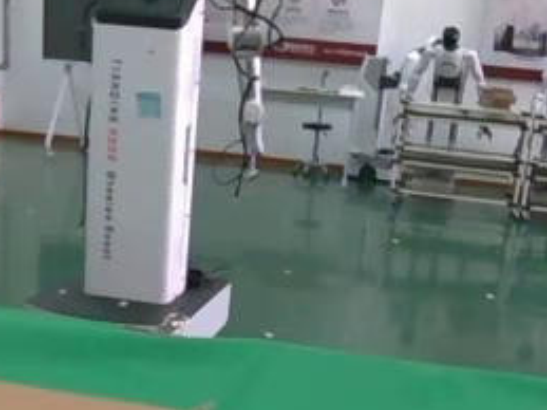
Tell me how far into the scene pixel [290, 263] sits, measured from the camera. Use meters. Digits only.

4.376

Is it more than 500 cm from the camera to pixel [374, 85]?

Yep

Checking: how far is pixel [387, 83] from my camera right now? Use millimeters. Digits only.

6426

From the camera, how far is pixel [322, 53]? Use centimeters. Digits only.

668.3

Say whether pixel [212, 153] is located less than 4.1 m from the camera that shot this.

Nope

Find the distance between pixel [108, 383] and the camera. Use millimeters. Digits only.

701

